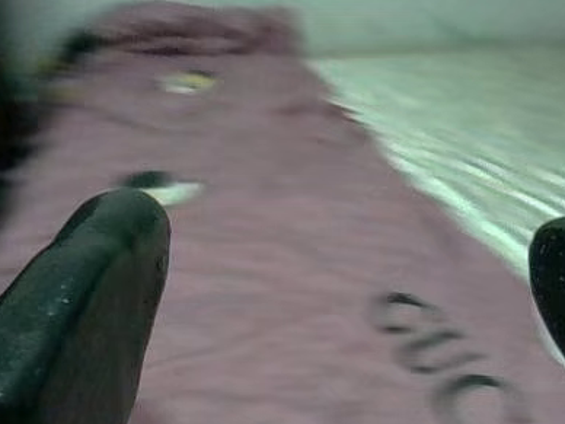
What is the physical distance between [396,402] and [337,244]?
0.638 ft

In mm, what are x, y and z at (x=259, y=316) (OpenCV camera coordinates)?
(-15, 73, 417)

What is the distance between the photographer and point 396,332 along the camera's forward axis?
0.38m

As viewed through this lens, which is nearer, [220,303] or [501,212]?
[220,303]

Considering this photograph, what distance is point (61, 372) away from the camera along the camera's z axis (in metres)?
0.06

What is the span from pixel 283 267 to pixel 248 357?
4.62 inches

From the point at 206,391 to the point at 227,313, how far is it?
83 mm

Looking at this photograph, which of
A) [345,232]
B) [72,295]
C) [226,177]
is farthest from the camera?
[226,177]

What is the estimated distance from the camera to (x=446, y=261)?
46.4cm

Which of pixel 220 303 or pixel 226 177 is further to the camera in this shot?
pixel 226 177

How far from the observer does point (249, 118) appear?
2.837 ft

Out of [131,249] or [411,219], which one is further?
[411,219]

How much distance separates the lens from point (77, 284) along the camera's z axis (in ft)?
0.23

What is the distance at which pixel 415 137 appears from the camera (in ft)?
2.73

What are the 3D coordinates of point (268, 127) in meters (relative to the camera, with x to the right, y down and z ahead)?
(-0.019, -0.119, 0.834)

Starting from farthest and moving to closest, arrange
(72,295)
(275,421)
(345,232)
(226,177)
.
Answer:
(226,177) > (345,232) > (275,421) > (72,295)

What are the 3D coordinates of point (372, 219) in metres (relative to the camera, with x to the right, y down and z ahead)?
(0.082, 0.007, 0.537)

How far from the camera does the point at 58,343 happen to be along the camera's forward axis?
0.06 metres

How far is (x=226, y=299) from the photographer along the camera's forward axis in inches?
17.37

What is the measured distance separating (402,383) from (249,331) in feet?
0.36

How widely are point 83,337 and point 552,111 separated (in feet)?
3.20

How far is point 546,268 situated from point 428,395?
25.4 centimetres

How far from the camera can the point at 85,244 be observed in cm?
7.8
